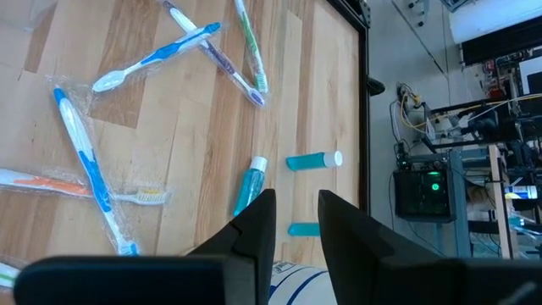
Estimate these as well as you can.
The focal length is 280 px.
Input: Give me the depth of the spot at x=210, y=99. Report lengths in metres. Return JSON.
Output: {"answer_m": 0.369}
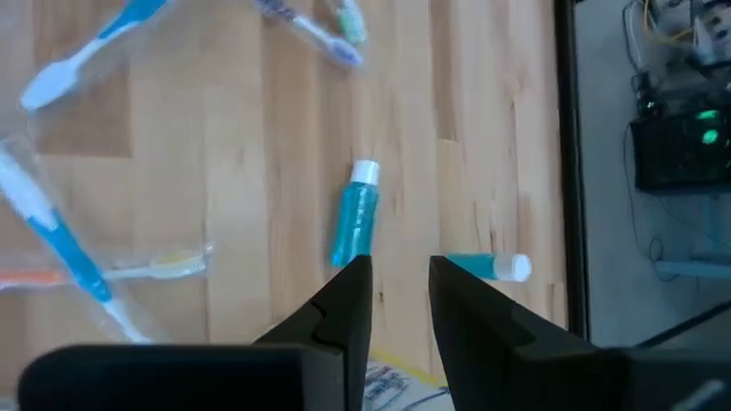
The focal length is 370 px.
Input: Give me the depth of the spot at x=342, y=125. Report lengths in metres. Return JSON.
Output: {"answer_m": 0.320}
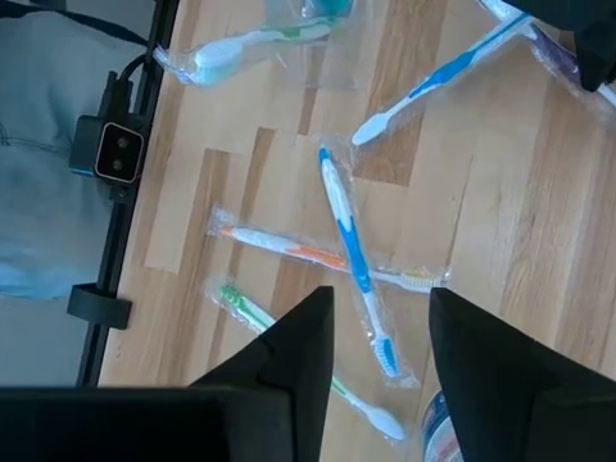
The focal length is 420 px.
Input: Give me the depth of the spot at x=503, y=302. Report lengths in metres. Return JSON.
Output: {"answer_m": 0.305}
